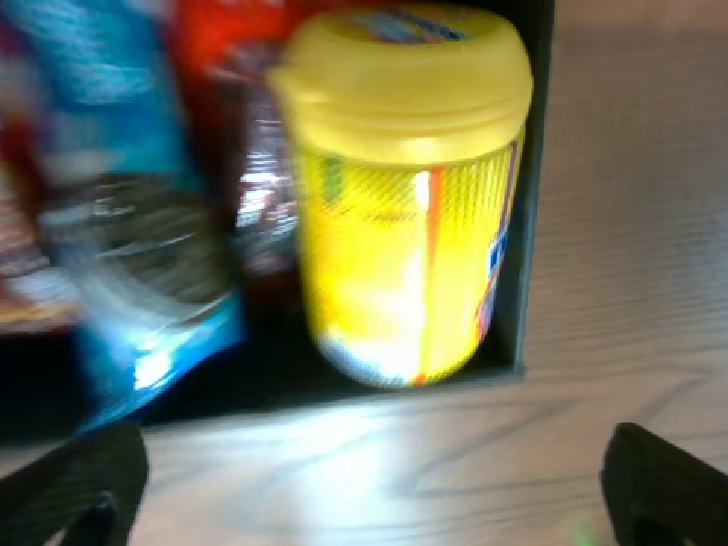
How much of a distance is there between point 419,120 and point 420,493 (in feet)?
0.807

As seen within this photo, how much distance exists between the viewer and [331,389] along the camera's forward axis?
14.4cm

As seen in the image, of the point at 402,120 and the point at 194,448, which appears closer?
the point at 402,120

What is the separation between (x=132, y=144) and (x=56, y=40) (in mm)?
27

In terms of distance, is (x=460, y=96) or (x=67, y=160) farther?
(x=67, y=160)

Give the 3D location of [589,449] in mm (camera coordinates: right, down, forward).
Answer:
(133, 105, 288)

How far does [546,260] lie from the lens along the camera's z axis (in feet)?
0.739

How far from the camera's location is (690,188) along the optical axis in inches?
8.65

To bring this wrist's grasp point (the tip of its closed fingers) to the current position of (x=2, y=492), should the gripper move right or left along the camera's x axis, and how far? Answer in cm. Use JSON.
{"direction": "left", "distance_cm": 4.9}

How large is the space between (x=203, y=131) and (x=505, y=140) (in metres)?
0.088

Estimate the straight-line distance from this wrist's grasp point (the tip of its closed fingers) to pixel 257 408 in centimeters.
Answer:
5.5

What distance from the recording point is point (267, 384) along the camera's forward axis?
0.478ft

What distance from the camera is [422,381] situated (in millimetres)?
141

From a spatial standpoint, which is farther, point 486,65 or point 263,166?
point 263,166

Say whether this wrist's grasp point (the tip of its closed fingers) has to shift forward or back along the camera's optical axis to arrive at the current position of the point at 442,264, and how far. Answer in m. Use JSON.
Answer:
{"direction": "forward", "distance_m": 0.020}

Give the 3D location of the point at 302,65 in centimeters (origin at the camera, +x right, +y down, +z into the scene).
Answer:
(-1.2, -4.1, 9.7)

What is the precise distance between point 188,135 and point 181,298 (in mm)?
44

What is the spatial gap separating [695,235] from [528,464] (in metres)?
0.154

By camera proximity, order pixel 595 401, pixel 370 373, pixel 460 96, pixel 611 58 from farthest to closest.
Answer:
pixel 595 401, pixel 611 58, pixel 370 373, pixel 460 96

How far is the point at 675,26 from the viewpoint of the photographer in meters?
0.187

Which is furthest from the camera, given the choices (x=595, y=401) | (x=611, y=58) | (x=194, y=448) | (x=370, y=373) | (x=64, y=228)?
(x=595, y=401)

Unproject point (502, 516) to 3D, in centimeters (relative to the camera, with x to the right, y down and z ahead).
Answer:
(8.6, 15.2, 30.3)

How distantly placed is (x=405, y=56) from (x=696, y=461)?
85 millimetres

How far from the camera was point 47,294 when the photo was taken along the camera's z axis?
14.3cm

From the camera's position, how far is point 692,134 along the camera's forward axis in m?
0.208

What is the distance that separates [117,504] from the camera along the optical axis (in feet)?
0.285

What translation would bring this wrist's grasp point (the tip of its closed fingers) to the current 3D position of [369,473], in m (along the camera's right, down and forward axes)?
(0.003, 0.077, 0.175)
